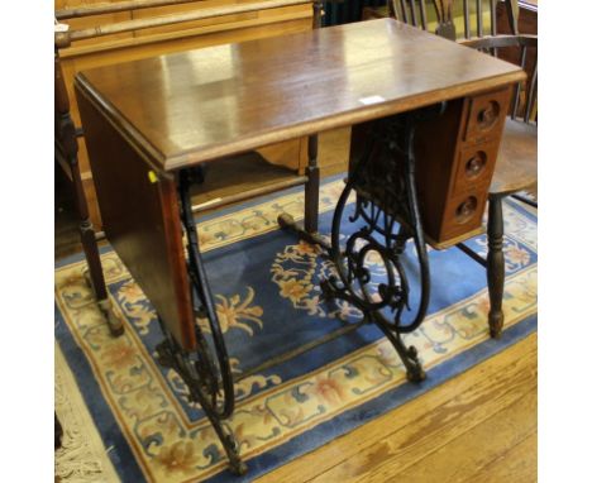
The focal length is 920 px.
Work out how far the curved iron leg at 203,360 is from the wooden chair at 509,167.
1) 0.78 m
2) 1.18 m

1

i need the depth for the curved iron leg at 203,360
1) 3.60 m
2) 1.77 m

2

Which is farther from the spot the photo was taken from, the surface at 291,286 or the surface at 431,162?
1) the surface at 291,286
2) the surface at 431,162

1

